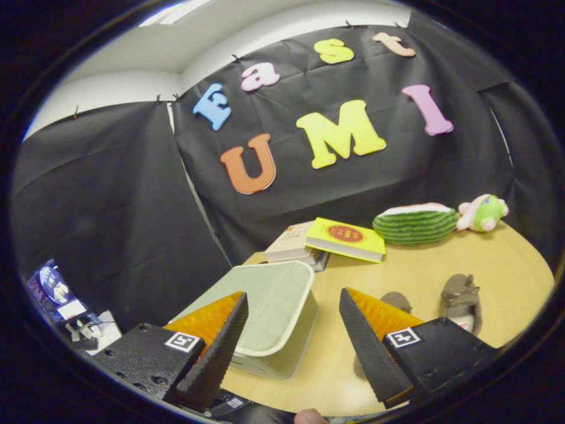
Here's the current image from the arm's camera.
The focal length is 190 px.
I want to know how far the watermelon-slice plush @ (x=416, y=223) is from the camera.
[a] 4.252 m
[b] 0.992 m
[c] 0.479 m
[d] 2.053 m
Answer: [c] 0.479 m
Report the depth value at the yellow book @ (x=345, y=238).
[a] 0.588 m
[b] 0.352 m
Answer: [a] 0.588 m
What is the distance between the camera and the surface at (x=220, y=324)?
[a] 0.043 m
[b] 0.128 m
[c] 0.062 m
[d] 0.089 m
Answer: [d] 0.089 m
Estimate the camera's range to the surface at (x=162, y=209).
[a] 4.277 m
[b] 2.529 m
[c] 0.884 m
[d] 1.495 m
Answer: [c] 0.884 m
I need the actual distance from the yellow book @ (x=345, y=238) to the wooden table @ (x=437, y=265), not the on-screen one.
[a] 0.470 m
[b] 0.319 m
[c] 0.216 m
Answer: [b] 0.319 m
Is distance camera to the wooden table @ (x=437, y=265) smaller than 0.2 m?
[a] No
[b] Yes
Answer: [a] No
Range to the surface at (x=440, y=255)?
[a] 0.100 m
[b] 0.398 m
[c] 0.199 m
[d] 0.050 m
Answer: [b] 0.398 m
